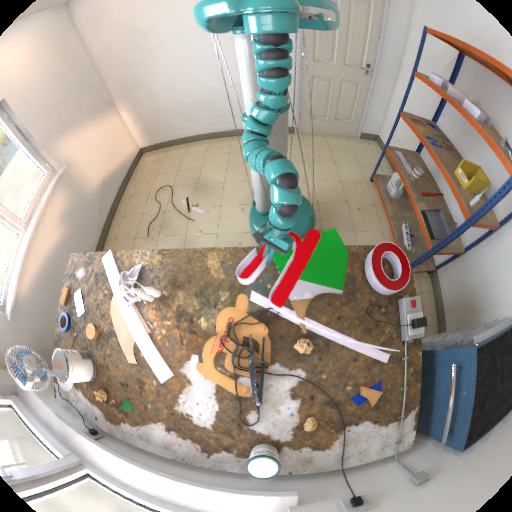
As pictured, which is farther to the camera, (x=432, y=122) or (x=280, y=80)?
(x=432, y=122)

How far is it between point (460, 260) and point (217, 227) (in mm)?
2109

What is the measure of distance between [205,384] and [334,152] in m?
2.488

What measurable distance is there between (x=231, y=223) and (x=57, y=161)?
1829 millimetres

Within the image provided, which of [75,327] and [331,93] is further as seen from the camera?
[331,93]

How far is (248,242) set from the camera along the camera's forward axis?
1692 mm

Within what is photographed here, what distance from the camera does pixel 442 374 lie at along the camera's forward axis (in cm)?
50.7

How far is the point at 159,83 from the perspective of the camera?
1.510 m

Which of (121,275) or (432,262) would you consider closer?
(121,275)

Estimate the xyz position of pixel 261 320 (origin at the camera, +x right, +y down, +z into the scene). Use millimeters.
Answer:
(20, 233, 709)

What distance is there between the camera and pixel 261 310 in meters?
0.713

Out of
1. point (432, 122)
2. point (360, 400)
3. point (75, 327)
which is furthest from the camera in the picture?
point (432, 122)

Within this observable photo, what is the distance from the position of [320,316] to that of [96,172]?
8.108ft

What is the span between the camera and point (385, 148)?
1432mm

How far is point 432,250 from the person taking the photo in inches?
39.22

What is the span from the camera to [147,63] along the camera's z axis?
123.7 centimetres

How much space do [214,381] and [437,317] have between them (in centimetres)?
187.2

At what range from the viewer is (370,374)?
582 mm

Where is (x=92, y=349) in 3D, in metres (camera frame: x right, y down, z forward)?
(-0.797, 0.456, 0.691)

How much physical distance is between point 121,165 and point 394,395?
3.202 meters

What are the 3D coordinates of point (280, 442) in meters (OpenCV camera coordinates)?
(0.089, 0.676, 0.514)

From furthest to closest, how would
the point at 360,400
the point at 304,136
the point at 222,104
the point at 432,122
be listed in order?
the point at 304,136 > the point at 222,104 > the point at 432,122 > the point at 360,400

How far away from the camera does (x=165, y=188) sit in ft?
6.755
